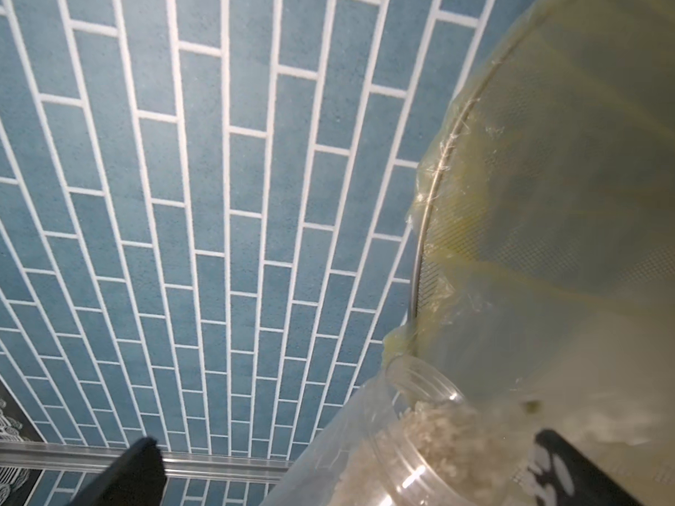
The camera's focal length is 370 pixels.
the surface at column 246, row 205 depth value - 0.408 metres
the surface at column 117, row 175 depth value - 0.384 metres
the surface at column 61, row 302 depth value - 0.504 metres
the surface at column 43, row 227 depth value - 0.425 metres
the surface at column 343, row 53 depth value - 0.313 metres
